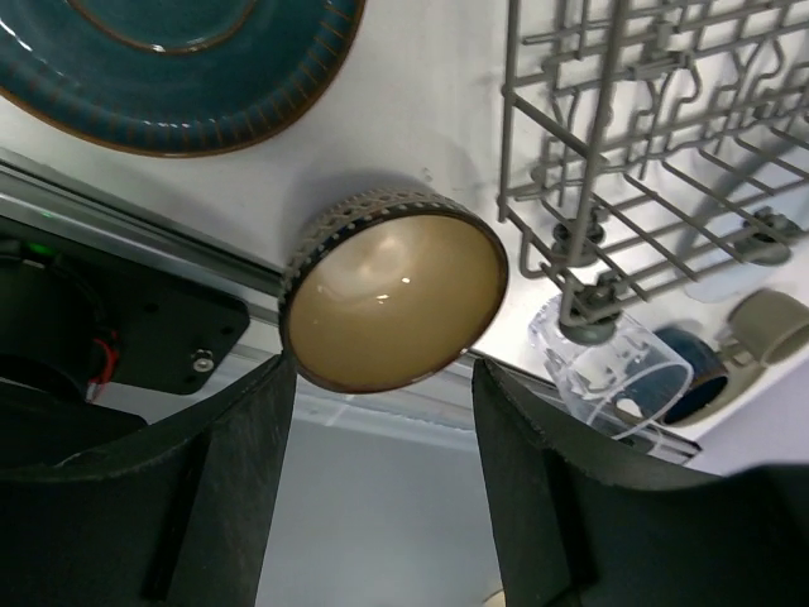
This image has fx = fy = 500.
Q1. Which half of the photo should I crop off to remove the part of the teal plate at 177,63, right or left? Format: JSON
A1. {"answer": "left"}

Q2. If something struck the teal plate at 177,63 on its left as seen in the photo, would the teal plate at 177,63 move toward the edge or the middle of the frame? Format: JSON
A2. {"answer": "the middle"}

